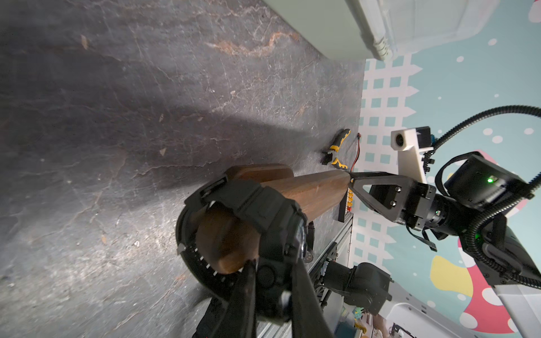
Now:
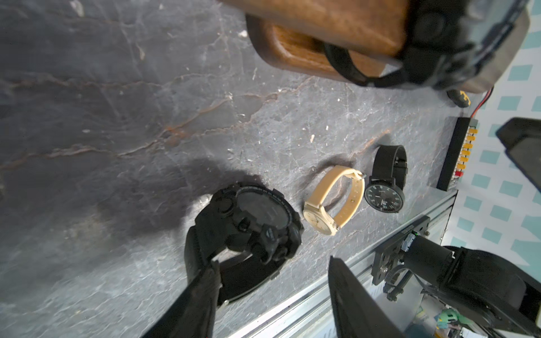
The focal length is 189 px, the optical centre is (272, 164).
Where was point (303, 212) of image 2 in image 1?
hidden
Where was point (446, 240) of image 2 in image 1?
[351, 251]
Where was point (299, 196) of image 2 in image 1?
hidden
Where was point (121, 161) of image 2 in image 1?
[151, 311]
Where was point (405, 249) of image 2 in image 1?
[323, 274]
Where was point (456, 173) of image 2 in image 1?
[347, 209]
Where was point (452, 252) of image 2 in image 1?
[349, 269]
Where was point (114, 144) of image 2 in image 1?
[148, 304]
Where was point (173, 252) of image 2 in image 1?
out of view
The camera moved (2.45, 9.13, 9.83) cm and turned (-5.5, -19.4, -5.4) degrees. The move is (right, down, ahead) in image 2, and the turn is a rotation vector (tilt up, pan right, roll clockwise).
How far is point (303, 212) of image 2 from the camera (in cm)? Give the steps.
Match in image 1: hidden, so can't triangulate
Depth ≈ 17.2 cm
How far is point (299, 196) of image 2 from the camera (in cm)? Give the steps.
Match in image 1: hidden, so can't triangulate
Depth ≈ 17.2 cm
